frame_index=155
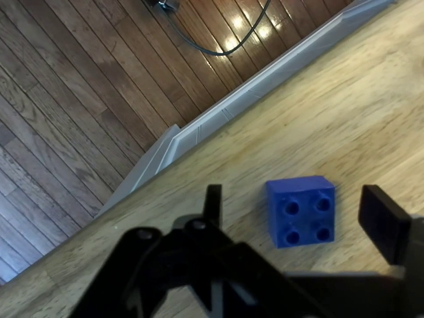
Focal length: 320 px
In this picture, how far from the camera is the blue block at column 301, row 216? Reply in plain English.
From the lens, the blue block at column 301, row 216 is about 0.157 m away.
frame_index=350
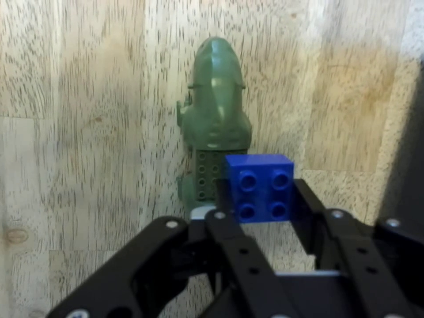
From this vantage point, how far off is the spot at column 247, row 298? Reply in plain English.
In this image, the depth of the spot at column 247, row 298 is roughly 0.076 m.
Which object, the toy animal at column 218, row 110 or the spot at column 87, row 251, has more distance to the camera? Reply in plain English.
Between the toy animal at column 218, row 110 and the spot at column 87, row 251, the greater distance from the camera belongs to the spot at column 87, row 251.
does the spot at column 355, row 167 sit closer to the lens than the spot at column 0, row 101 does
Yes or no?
No
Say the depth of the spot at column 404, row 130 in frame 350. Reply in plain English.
Judging by eye, the spot at column 404, row 130 in frame 350 is 0.273 m from the camera.
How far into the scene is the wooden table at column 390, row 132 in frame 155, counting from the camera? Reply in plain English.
The depth of the wooden table at column 390, row 132 in frame 155 is 0.173 m.
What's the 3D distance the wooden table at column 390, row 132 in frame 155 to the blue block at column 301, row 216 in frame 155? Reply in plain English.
Straight-line distance, the wooden table at column 390, row 132 in frame 155 to the blue block at column 301, row 216 in frame 155: 0.072 m.
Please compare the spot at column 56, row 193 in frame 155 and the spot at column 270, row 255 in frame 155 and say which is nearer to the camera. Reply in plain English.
Of the spot at column 56, row 193 in frame 155 and the spot at column 270, row 255 in frame 155, the one in front from the camera's view is the spot at column 270, row 255 in frame 155.
